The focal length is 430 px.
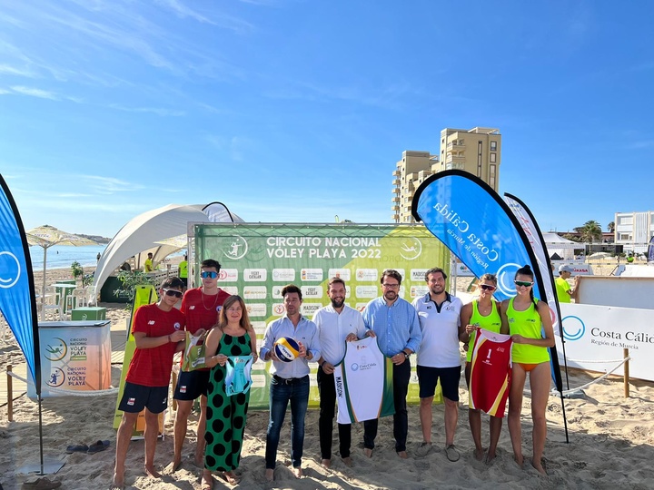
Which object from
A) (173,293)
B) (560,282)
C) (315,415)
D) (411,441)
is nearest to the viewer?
(173,293)

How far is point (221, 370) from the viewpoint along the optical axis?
3.41 metres

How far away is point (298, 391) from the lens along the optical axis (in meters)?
3.55

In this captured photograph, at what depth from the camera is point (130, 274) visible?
1377cm

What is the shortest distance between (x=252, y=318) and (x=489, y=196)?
9.74 ft

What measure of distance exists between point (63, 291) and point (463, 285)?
1610 centimetres

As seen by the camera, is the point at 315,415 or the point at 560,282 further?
the point at 560,282

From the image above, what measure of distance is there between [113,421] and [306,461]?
97.2 inches

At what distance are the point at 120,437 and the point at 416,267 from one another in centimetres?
353

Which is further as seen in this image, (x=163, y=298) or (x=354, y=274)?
(x=354, y=274)

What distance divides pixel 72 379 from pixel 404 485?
455cm

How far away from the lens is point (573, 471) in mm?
3736

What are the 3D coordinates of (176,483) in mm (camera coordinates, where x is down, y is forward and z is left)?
(1912, 3480, 1206)

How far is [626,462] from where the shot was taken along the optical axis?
12.8 feet

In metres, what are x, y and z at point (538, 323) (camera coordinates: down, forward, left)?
(0.65, 3.56, -1.73)

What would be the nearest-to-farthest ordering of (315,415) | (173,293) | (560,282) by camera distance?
(173,293) → (315,415) → (560,282)

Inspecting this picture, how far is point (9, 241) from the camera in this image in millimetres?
3836

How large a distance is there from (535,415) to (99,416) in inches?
184

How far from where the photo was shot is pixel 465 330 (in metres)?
3.80

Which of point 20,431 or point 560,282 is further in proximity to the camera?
point 560,282

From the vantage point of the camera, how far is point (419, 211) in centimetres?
502

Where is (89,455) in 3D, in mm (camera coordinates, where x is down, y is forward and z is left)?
(1973, 4055, 2219)

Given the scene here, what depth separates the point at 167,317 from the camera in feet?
11.5
